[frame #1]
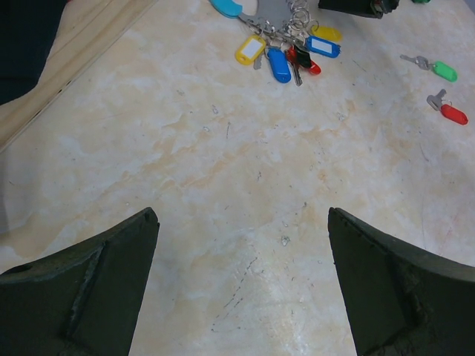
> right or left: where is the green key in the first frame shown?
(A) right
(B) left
A
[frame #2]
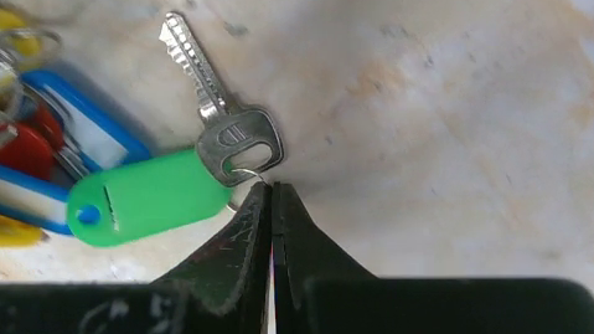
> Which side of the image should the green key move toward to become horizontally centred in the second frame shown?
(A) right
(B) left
A
